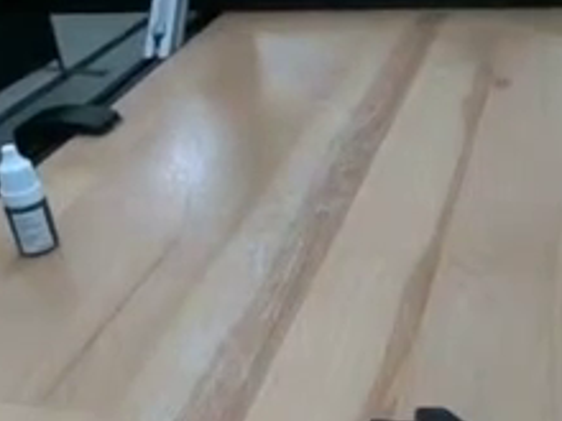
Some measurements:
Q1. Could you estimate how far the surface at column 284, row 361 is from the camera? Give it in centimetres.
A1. 29.2

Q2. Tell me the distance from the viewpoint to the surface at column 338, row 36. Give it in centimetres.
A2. 61.1

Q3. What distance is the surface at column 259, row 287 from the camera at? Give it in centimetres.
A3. 33.6

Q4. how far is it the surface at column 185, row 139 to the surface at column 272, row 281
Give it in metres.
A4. 0.162

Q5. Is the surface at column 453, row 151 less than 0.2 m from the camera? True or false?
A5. False.

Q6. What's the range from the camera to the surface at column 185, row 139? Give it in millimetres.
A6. 477

